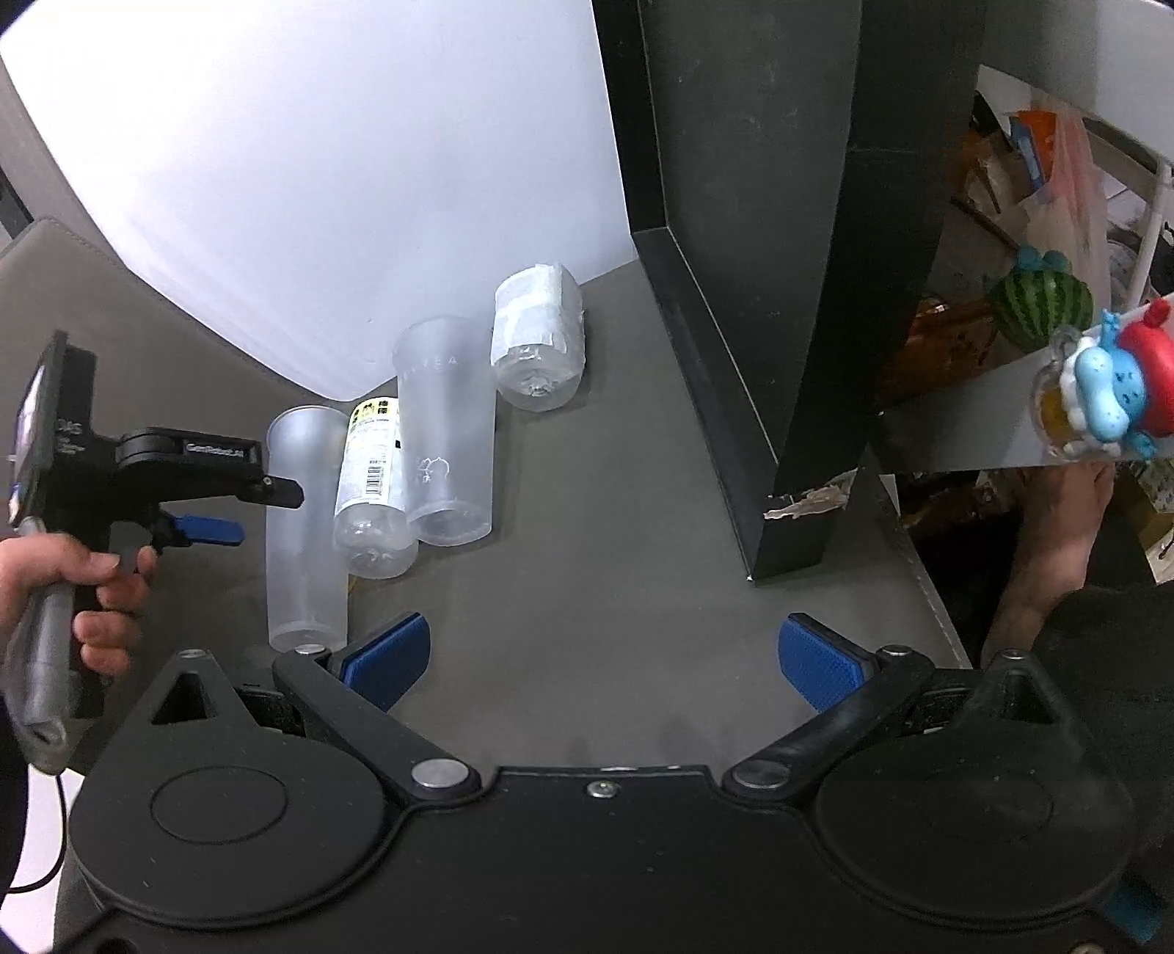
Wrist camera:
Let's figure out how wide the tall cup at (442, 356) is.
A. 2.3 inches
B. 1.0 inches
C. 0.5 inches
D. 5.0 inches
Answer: A
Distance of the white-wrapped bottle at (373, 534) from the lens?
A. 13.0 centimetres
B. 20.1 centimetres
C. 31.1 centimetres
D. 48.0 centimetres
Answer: C
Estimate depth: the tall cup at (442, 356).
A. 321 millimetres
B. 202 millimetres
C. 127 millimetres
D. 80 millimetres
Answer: A
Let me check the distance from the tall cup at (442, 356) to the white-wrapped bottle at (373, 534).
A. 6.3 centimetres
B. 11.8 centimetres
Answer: B
